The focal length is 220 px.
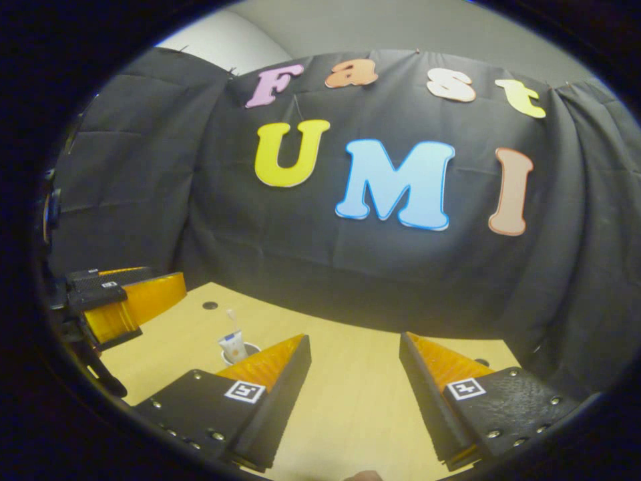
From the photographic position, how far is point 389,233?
59.8 cm

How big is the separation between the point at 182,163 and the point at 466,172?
49.54 inches

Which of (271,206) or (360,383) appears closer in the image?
(360,383)

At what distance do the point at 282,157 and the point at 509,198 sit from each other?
0.740 meters

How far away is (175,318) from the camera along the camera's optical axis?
0.476 m

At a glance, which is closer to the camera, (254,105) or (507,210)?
(507,210)

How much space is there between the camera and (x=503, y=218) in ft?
1.483

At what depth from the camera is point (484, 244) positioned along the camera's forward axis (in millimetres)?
485

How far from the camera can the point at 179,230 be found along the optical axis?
35.86 inches

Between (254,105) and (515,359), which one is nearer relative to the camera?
(515,359)

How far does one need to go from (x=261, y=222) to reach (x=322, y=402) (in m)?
0.664

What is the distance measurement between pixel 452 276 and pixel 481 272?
93 millimetres

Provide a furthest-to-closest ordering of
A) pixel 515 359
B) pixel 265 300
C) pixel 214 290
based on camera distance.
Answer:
pixel 265 300
pixel 214 290
pixel 515 359

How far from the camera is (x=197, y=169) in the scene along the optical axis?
94.1 centimetres

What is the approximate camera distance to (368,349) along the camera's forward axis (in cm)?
46.9

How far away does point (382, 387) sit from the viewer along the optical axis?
33.0cm

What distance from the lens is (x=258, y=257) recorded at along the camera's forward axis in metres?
0.798

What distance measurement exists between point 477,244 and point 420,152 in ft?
1.104

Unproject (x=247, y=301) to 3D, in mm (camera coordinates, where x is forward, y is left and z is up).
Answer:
(660, 241, -215)

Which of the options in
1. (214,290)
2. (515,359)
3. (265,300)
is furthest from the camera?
(265,300)

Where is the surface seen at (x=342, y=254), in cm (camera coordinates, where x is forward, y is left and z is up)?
(66.1, -6.6, -4.5)

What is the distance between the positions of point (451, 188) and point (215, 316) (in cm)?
76.9

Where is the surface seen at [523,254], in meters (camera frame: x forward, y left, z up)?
(0.435, -0.582, -0.028)
